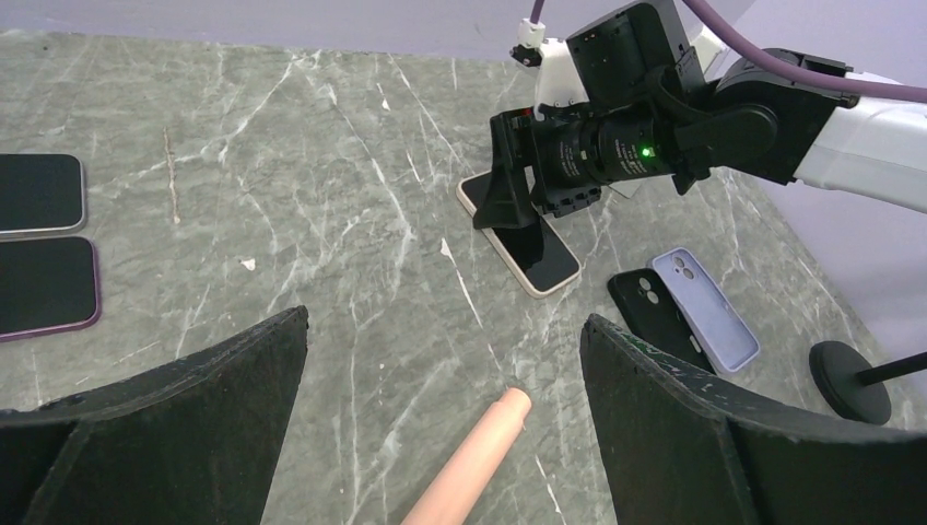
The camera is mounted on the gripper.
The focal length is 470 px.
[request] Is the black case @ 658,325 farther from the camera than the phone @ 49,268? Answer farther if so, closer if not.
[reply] farther
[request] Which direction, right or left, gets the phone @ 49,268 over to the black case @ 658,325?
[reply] right
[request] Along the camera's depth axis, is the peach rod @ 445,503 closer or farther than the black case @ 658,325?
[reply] closer
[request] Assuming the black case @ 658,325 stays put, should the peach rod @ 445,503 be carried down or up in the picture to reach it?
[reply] up
